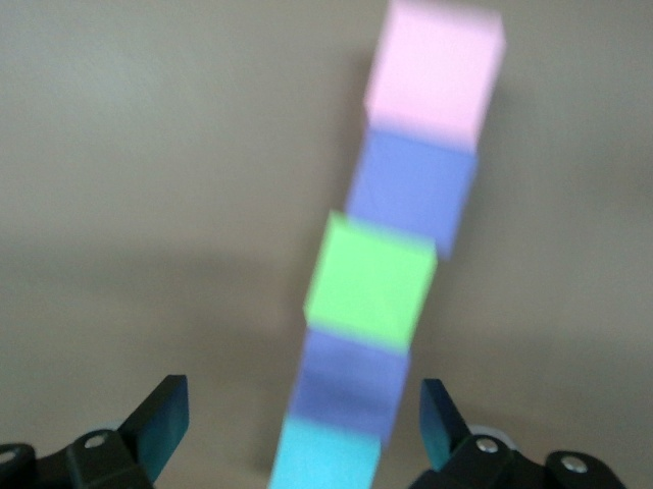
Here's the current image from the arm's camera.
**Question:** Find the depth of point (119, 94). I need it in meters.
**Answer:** Maybe 0.280 meters.

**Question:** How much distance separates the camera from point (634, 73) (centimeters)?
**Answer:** Maybe 25.4 centimeters.

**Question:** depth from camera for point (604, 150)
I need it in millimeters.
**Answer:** That's 260 millimeters.

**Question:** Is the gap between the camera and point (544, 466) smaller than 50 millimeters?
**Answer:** No

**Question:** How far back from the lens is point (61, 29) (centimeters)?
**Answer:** I'd say 27.8 centimeters.

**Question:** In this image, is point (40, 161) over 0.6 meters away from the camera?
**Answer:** No

